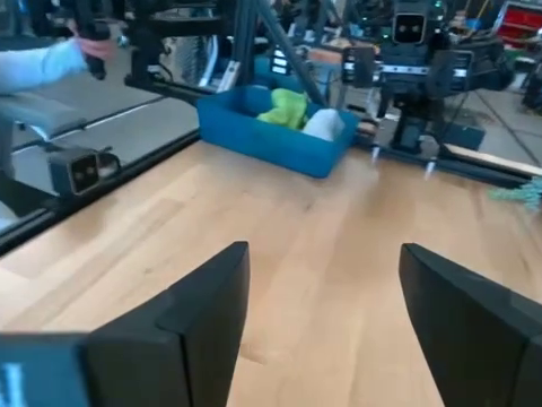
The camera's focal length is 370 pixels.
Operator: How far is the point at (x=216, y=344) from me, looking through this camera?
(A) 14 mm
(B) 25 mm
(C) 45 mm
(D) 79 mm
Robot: (D) 79 mm
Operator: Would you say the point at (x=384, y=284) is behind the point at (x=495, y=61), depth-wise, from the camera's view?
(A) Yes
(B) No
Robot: (B) No
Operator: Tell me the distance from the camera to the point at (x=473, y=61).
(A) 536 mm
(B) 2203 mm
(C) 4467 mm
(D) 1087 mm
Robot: (A) 536 mm
